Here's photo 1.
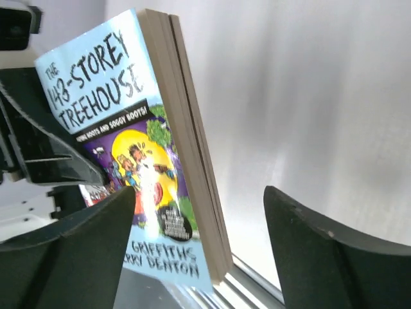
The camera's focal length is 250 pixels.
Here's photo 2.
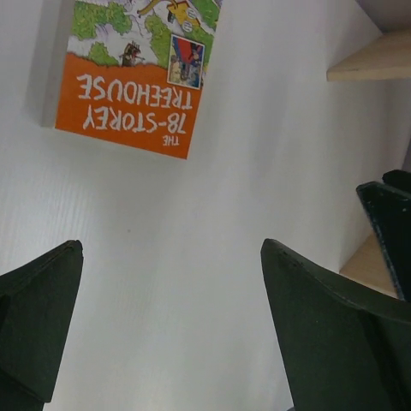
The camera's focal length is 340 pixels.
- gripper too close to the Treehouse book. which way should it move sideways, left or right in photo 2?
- Right
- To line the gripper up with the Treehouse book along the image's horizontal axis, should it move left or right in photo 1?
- Left
